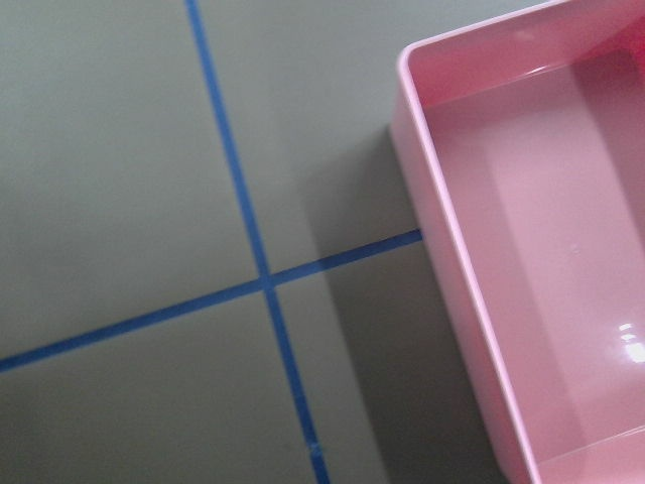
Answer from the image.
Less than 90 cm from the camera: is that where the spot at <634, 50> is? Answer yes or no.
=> yes
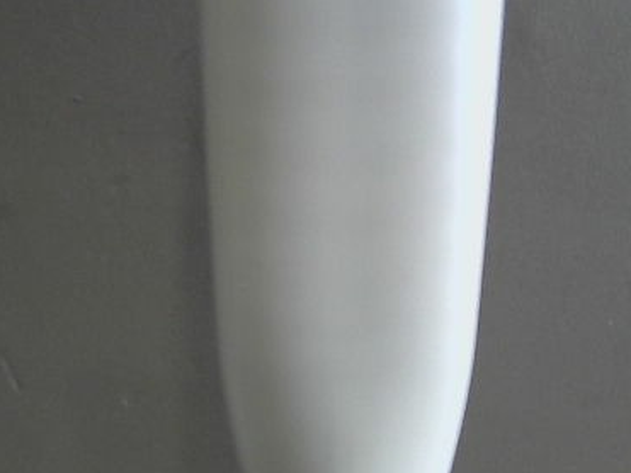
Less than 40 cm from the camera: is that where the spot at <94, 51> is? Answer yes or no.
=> yes
